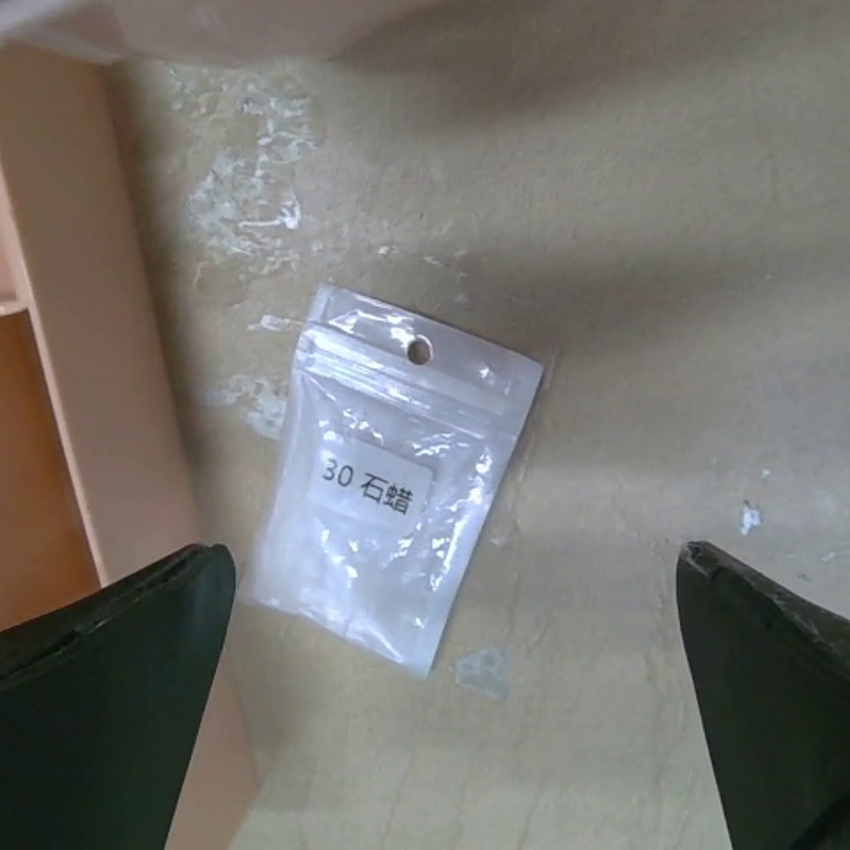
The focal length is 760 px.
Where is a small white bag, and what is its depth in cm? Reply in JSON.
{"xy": [409, 397], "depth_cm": 18.8}
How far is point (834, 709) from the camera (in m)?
0.081
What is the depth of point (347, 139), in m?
0.176
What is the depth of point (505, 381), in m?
0.186
